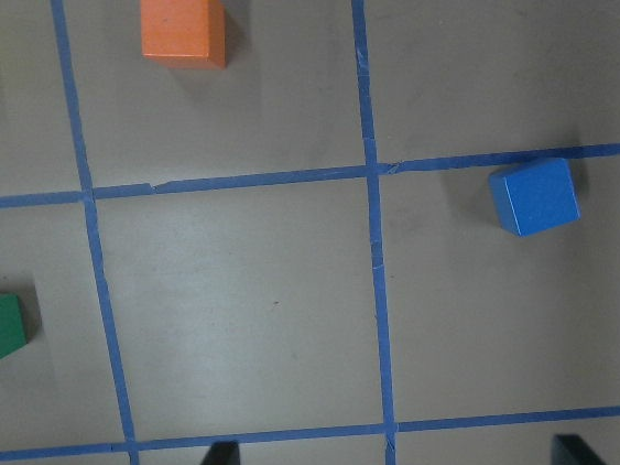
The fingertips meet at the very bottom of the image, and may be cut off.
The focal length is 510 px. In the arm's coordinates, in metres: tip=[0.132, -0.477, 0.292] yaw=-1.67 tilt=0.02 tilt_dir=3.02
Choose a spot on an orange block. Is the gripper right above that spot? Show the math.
Orange block: at (182, 30)
Spot straight below the gripper: (371, 289)
Offset right in the image ≈ -0.132 m
Offset up in the image ≈ 0.202 m
Image right, in the arm's axes = (cos(yaw), sin(yaw)) = (cos(-1.67), sin(-1.67)) = (-0.099, -0.995)
Image up, in the arm's axes = (-sin(yaw), cos(yaw)) = (0.995, -0.099)
Move = offset right · image right + offset up · image up = -0.132 · (-0.099, -0.995) + 0.202 · (0.995, -0.099) = (0.214, 0.111) m
Goal = tip + move = (0.132, -0.477) + (0.214, 0.111) = (0.346, -0.366) m
Distance to move = √(0.214² + 0.111²) = 0.241 m
Lined up (within 0.02 m)? 0.241 ≥ 0.02, so no
